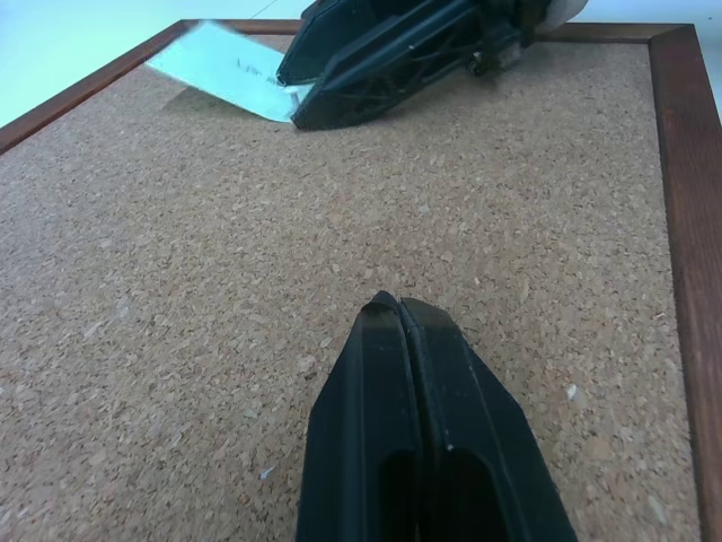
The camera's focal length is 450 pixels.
Operator: The point at (704, 488) to the point at (609, 90), how far (cm)? Roughly is fine. Tell me briefly.
Robot: 15 centimetres
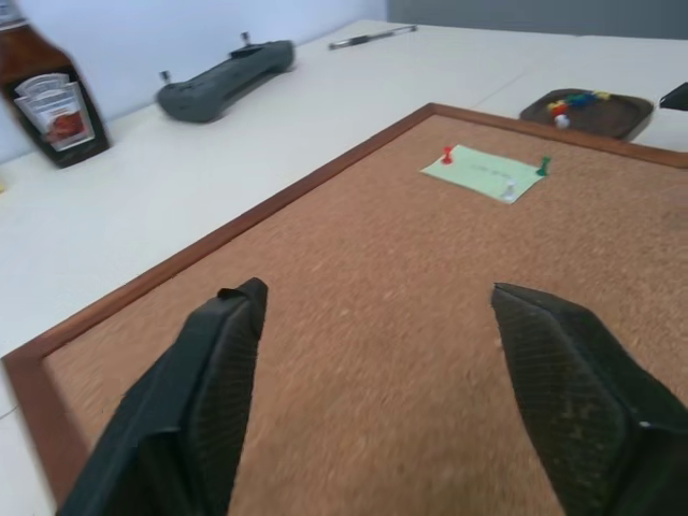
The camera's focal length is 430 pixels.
Operator: The point at (575, 156) to the point at (590, 332), how far (cm)? Roughly is fine. Tell me briefly.
Robot: 28 centimetres
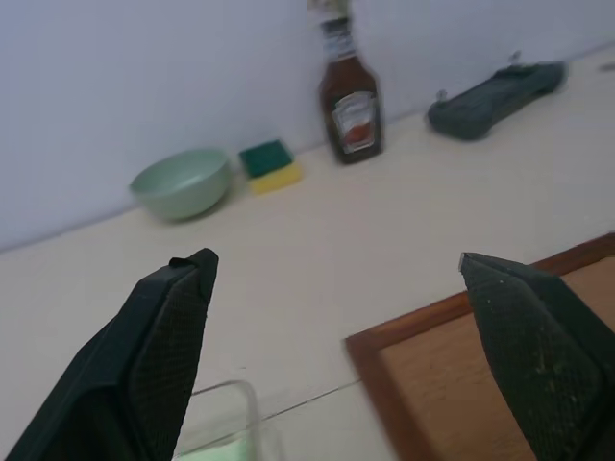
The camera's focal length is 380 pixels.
Operator: The point at (61, 227) to the point at (206, 274), how far (cm)? Roughly is fine. Tell me briefly.
Robot: 58 centimetres
